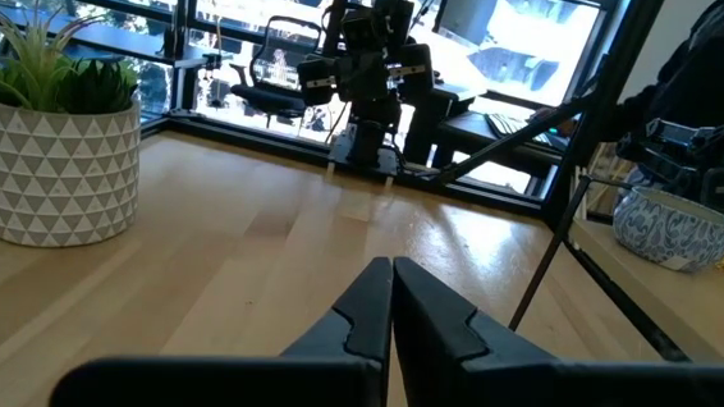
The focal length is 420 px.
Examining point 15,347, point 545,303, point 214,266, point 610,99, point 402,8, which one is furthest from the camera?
point 610,99

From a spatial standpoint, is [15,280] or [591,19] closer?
[15,280]

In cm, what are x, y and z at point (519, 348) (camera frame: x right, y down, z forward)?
(2.3, 2.1, 6.2)

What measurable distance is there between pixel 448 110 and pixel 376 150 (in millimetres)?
436

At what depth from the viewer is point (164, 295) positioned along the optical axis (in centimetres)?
34.5

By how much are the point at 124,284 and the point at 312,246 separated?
20.0 centimetres

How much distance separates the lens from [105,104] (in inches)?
13.99

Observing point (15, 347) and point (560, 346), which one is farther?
point (560, 346)

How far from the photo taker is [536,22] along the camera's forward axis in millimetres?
3498

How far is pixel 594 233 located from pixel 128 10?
4055 mm

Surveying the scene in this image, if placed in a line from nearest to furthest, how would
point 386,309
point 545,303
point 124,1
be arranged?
1. point 386,309
2. point 545,303
3. point 124,1

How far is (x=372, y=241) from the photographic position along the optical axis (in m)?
0.53

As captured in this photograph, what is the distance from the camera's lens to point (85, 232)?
37.2cm

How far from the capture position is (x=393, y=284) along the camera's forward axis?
0.09 m

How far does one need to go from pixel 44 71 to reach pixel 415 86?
0.41m

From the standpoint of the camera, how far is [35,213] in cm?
34.5

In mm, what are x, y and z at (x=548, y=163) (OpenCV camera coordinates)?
(457, -99, 1028)

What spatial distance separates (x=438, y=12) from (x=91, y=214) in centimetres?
94.2

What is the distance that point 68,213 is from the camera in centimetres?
35.5

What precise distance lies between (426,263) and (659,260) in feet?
0.90

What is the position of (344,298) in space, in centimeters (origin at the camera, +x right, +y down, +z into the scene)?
(-0.3, 1.8, 7.9)

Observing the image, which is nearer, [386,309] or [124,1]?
[386,309]

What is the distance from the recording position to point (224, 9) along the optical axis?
11.160 feet
